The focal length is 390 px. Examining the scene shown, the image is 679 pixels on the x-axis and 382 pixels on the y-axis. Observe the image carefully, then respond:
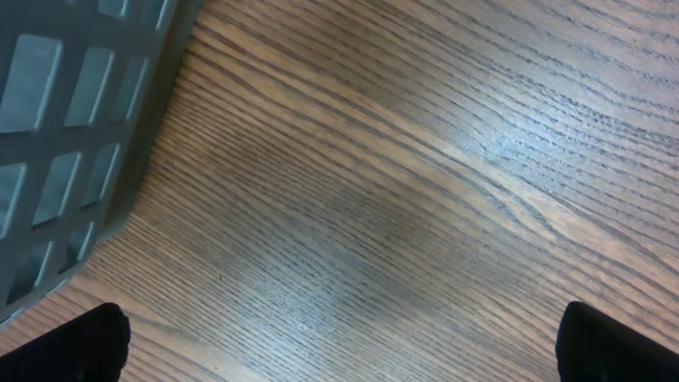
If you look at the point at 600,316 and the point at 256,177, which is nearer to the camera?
the point at 600,316

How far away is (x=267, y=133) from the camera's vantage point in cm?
19.1

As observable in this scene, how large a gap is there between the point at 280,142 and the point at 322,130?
22 mm

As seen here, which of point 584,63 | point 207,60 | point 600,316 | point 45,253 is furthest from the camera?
point 207,60

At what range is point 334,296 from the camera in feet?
0.660

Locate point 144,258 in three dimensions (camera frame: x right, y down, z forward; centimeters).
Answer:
(-11.0, 3.8, 21.5)

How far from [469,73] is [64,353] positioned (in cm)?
17.2

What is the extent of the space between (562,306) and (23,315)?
310 millimetres

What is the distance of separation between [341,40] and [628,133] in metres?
0.133

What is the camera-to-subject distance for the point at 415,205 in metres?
0.186

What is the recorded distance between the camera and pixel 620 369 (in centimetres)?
7.5

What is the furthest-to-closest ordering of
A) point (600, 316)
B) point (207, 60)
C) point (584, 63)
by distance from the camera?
1. point (207, 60)
2. point (584, 63)
3. point (600, 316)

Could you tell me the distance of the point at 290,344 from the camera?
0.689 feet

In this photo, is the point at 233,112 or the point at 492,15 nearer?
the point at 492,15

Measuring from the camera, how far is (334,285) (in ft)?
0.656

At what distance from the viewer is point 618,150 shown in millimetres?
169

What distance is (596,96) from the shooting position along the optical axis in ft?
0.548

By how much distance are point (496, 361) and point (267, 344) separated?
0.120 m

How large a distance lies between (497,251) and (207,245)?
14.9cm

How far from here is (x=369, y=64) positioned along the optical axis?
179 mm

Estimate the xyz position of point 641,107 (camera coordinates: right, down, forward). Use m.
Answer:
(0.130, -0.036, 0.165)

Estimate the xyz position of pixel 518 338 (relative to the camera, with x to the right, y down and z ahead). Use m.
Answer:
(0.089, 0.073, 0.190)

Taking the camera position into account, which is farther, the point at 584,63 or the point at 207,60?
the point at 207,60
